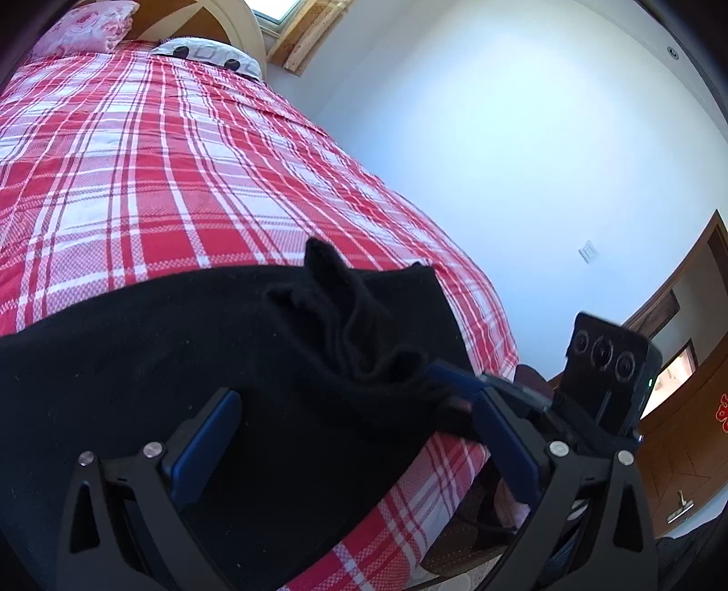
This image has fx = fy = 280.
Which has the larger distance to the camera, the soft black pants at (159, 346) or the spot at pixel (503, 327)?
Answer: the spot at pixel (503, 327)
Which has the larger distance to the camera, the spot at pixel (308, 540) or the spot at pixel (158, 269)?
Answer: the spot at pixel (158, 269)
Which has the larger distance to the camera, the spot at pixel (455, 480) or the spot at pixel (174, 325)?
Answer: the spot at pixel (455, 480)
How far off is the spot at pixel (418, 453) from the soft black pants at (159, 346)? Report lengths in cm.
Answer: ~17.9 centimetres
